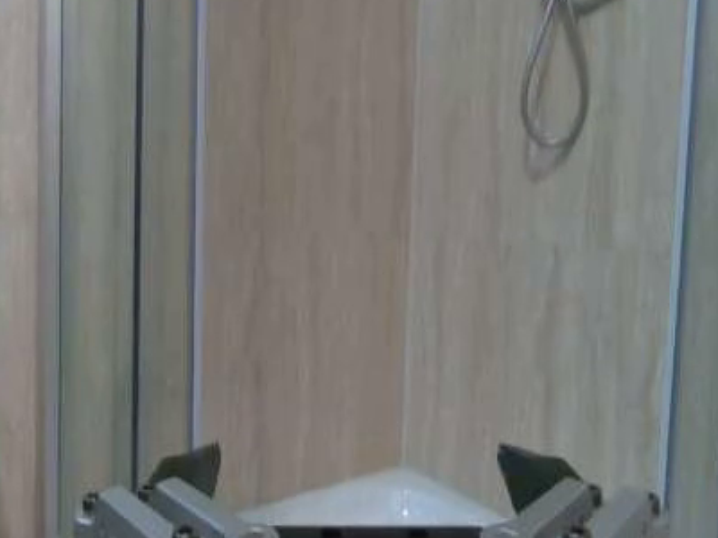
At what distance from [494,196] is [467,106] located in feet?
0.57

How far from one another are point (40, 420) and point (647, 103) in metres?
1.12

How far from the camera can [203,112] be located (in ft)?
2.06

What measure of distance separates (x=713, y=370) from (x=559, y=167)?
0.62 meters

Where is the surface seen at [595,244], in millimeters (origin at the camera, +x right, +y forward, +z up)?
(448, 1130, 35)

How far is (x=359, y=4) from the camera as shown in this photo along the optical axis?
1.34m

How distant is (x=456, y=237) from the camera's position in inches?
53.85

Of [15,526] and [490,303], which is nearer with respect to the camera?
[15,526]

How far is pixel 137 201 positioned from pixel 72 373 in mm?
396

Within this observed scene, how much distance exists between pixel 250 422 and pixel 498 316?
22.06 inches

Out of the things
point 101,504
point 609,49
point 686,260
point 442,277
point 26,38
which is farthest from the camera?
point 442,277

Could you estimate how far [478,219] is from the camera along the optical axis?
1.32 m

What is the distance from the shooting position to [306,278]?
1296mm

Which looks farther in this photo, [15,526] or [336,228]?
[336,228]

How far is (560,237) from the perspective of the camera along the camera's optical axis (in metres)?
1.18

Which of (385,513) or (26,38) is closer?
(26,38)

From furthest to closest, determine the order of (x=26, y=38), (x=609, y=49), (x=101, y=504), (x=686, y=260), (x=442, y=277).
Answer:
1. (x=442, y=277)
2. (x=609, y=49)
3. (x=26, y=38)
4. (x=686, y=260)
5. (x=101, y=504)

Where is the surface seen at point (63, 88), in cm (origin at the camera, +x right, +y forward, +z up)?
(-47.4, 91.3, 21.7)

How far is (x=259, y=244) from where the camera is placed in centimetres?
121.7

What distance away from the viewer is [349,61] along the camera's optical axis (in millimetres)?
1330

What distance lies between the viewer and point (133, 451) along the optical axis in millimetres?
680

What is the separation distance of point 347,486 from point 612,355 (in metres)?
0.64

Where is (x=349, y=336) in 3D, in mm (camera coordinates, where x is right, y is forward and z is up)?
(-24, 1381, -119)
